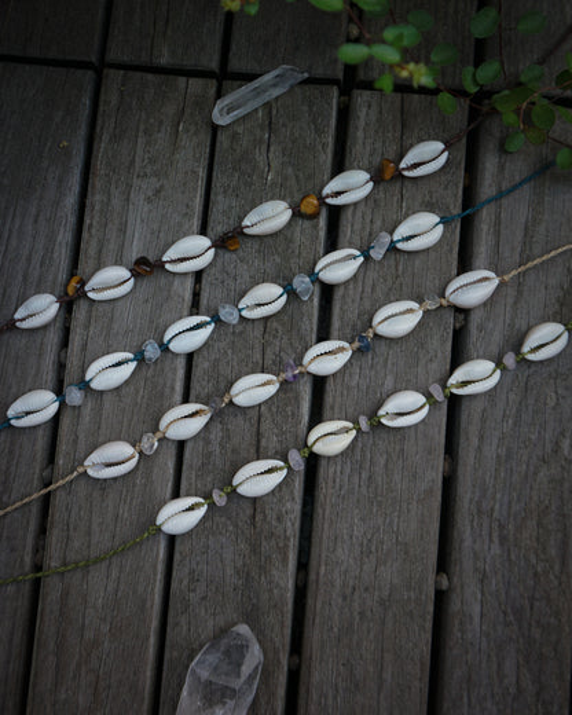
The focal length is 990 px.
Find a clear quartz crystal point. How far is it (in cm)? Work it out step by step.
Position in the image: (256, 94)
Edges: (213, 117), (305, 72)
Span in the image = √((305 - 213)² + (117 - 72)²) = 102 px
Actual span ≈ 3.9 cm
Distance = focal length × actual span / span in the image = 990 × 3.9 / 102 = 37.9 cm
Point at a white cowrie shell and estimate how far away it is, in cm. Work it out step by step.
Position in the image: (259, 477)
Edges: (234, 486), (286, 466)
Span in the image = √((286 - 234)² + (486 - 466)²) = 56 px
Actual span ≈ 2.0 cm
Distance = focal length × actual span / span in the image = 990 × 2.0 / 56 = 35.4 cm
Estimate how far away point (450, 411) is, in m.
0.367
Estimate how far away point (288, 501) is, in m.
0.358
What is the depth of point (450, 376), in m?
0.365
